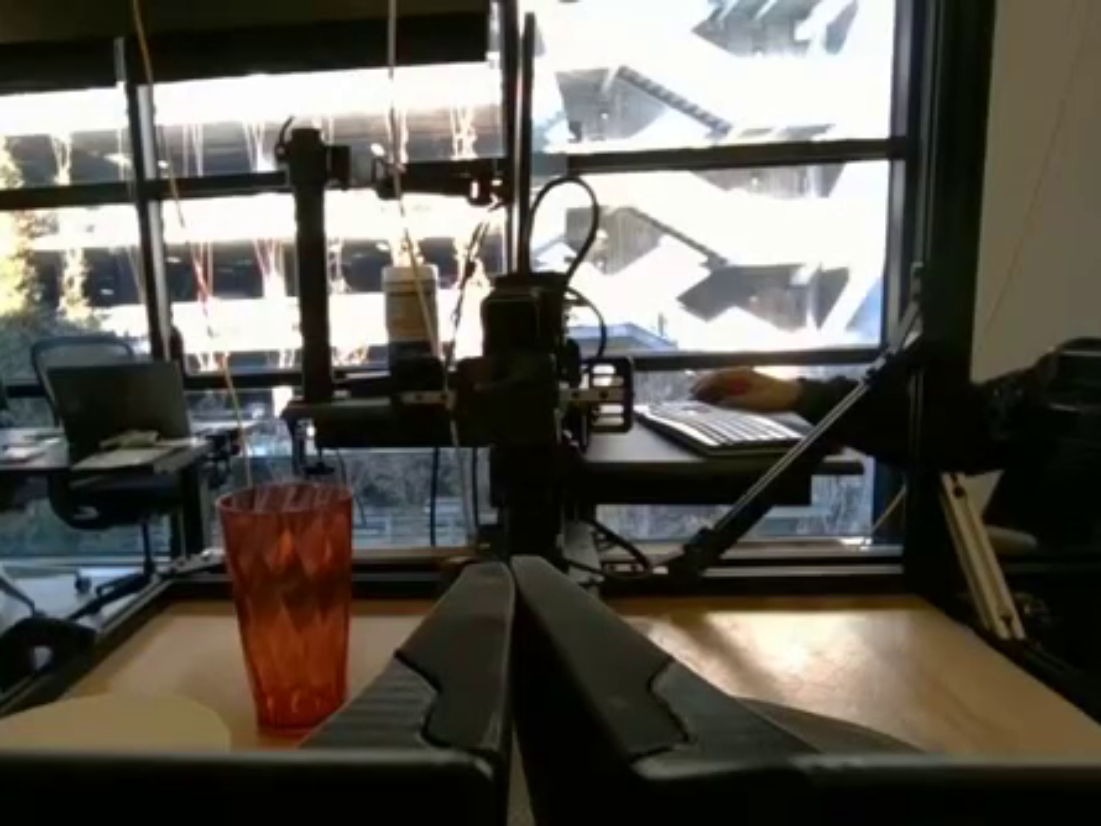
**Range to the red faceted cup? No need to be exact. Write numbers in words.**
five hundred one millimetres

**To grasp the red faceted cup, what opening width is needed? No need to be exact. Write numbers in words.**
seventy-four millimetres

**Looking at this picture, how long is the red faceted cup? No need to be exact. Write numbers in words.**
one hundred sixty-three millimetres

